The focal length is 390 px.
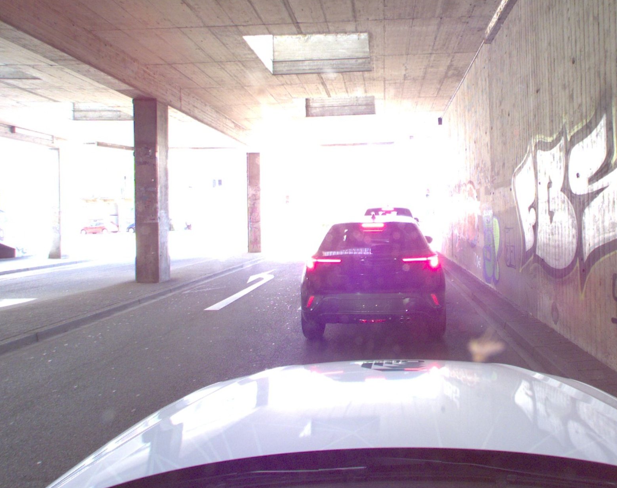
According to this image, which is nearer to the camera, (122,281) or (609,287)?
(609,287)

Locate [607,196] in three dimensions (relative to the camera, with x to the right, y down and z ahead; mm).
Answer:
(2729, -417, 3021)

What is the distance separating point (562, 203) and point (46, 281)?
12219mm

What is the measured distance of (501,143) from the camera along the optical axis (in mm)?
5994

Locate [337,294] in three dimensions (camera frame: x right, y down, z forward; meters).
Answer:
(0.38, 0.57, 4.58)

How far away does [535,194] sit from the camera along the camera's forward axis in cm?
465

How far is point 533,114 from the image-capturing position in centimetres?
460

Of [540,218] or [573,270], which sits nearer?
[573,270]

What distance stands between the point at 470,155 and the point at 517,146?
3.28 metres

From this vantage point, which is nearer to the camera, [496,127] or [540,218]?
[540,218]

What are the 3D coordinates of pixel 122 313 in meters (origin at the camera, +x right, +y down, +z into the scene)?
(-2.84, 1.06, 7.06)

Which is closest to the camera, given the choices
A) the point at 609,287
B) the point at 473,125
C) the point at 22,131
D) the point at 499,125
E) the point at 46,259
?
the point at 609,287

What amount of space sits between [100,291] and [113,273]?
163 inches

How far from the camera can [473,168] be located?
8.20 metres

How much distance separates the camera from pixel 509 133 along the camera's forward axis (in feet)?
18.4

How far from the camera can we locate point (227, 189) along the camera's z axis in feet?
166

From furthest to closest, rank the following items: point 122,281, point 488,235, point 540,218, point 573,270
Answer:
point 122,281 > point 488,235 > point 540,218 > point 573,270

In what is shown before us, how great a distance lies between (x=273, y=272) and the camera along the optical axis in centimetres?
1103

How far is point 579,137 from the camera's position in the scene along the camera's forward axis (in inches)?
137

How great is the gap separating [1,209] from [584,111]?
75.5 feet

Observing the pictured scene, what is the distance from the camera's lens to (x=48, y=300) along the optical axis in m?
8.68

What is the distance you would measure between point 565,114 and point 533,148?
1.03 meters

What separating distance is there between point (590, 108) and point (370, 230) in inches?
108
